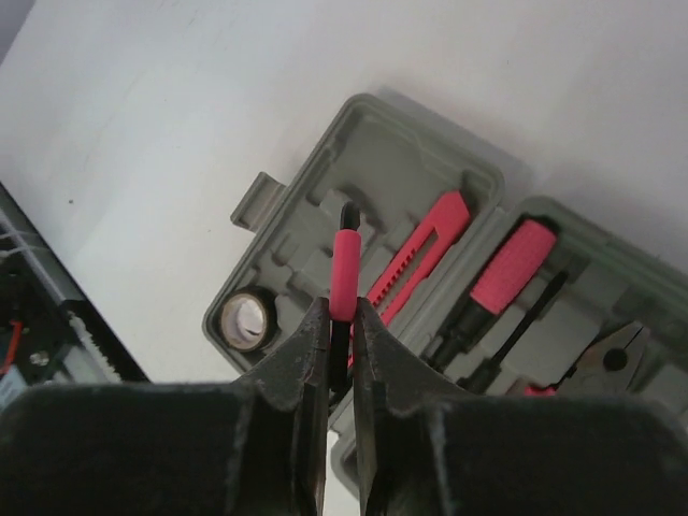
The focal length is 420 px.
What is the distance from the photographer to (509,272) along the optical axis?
0.739ft

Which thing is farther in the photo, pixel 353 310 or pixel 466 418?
pixel 353 310

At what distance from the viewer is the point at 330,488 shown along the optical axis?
0.898ft

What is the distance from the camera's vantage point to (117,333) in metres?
0.367

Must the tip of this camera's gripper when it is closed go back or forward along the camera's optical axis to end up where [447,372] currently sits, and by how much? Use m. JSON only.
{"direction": "forward", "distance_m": 0.089}

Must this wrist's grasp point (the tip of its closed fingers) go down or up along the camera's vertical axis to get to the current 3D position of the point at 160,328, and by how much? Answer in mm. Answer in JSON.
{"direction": "down", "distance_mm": 42}

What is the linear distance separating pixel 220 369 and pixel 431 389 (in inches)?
10.92

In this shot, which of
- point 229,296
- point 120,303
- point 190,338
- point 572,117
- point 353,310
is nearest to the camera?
point 353,310

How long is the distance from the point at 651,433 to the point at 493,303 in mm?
203

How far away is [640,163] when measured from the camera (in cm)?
23.0

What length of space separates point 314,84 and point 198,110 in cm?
11.3

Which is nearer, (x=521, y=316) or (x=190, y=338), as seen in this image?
(x=521, y=316)

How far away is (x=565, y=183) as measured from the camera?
0.797 ft

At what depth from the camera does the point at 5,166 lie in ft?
1.537

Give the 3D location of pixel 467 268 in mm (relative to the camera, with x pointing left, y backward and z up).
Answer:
(-67, -236, -6)

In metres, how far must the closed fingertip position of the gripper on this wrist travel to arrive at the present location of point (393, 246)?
0.123

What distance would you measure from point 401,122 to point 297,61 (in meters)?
0.119

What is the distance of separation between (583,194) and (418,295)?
11.0cm

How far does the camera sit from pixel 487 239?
9.21 inches

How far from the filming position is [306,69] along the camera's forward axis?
1.063 ft

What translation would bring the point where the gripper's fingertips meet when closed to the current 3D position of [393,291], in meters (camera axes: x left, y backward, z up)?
(-0.030, -0.109, -0.004)

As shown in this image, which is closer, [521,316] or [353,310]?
[353,310]

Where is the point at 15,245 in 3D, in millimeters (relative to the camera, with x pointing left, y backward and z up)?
(343, -430, 13)

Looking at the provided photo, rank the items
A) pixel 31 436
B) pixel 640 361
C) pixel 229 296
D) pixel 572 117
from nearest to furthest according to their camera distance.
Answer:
pixel 31 436 < pixel 640 361 < pixel 572 117 < pixel 229 296

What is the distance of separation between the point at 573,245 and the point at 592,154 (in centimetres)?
5.9

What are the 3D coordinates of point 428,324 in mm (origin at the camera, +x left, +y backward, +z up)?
(-46, -240, -38)

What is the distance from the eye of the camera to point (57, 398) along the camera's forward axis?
34 millimetres
